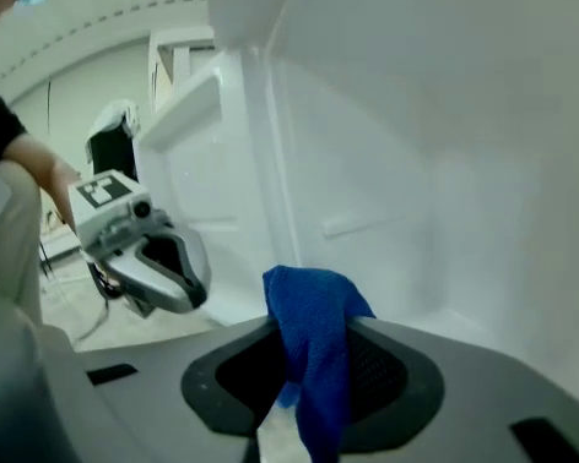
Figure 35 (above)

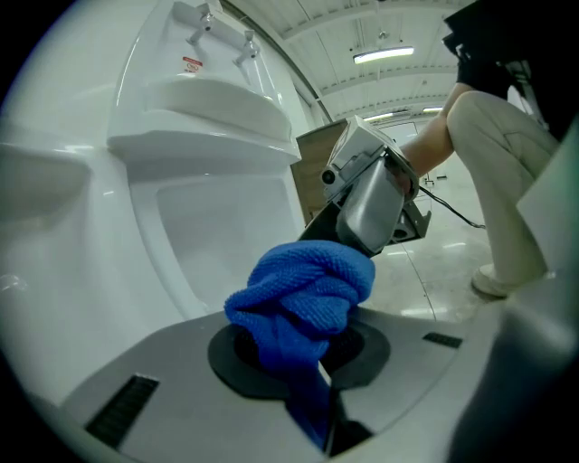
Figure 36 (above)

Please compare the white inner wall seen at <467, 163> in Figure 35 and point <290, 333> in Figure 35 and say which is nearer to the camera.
point <290, 333> in Figure 35
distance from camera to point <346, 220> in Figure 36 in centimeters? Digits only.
7.8
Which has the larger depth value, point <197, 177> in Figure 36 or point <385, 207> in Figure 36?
point <197, 177> in Figure 36
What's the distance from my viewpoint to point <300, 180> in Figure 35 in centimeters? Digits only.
14.7
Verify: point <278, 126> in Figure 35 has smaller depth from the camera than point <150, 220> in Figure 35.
yes
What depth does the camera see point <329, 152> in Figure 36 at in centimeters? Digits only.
81.2
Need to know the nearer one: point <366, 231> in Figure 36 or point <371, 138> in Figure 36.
point <366, 231> in Figure 36
